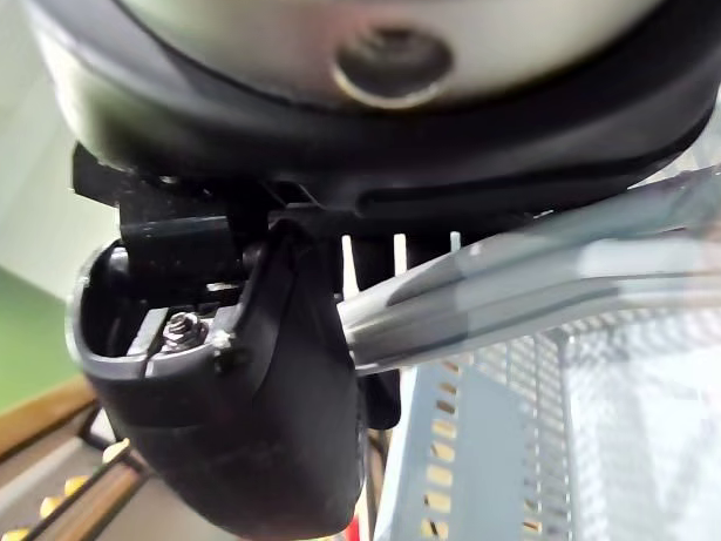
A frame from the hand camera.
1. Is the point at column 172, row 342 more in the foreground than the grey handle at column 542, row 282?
yep
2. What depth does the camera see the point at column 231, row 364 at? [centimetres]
Close to 4.9 cm.
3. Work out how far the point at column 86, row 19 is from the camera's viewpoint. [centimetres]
4.1 cm, roughly.
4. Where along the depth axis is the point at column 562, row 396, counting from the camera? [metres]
Its depth is about 0.310 m.
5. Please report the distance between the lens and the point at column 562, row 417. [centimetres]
Looks like 30.2 cm.
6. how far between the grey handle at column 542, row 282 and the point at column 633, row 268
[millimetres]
Best guess: 19 mm.
